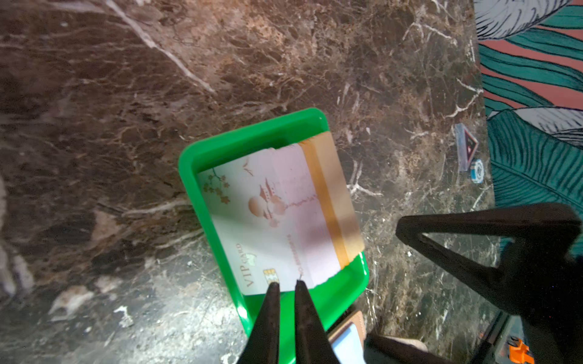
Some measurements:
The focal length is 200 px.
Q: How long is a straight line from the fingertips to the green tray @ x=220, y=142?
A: Roughly 0.074 metres
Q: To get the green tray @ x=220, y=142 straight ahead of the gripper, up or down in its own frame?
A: Up
